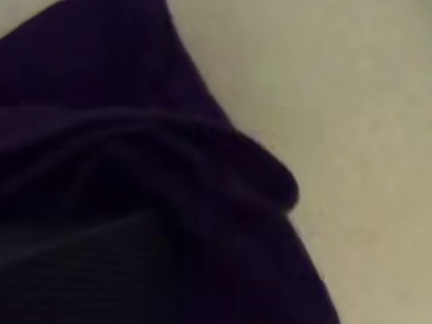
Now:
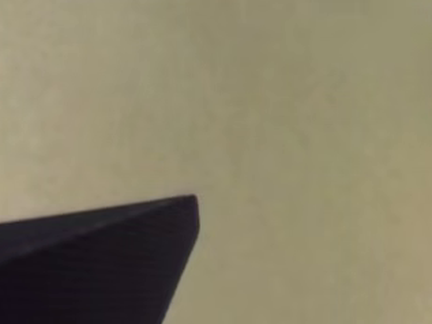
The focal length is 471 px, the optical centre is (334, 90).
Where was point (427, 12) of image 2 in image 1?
out of view
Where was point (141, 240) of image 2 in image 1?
on the gripper
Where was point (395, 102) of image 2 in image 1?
out of view
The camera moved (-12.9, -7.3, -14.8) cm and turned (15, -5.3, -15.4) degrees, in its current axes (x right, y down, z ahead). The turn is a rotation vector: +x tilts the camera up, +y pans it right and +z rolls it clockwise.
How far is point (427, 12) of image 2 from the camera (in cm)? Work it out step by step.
Same point in image 1: out of view, so can't triangulate
Depth ~ 55.1 cm
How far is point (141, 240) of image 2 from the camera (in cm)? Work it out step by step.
Same point in image 1: it moves with the camera, so can't triangulate
Depth ~ 7.8 cm
